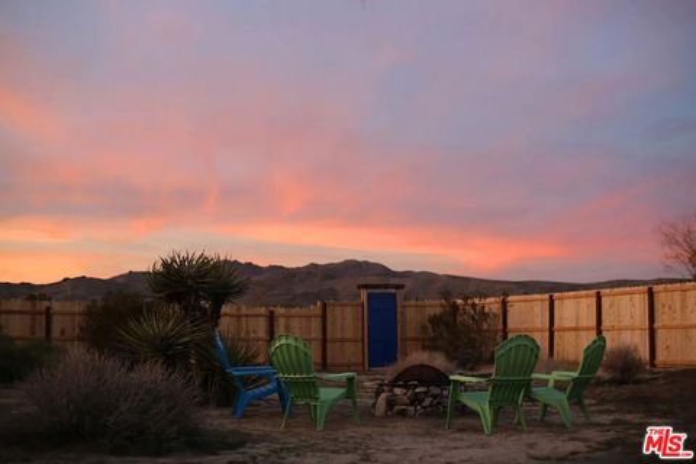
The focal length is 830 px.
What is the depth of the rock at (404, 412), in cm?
1087.1
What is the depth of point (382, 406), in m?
11.039
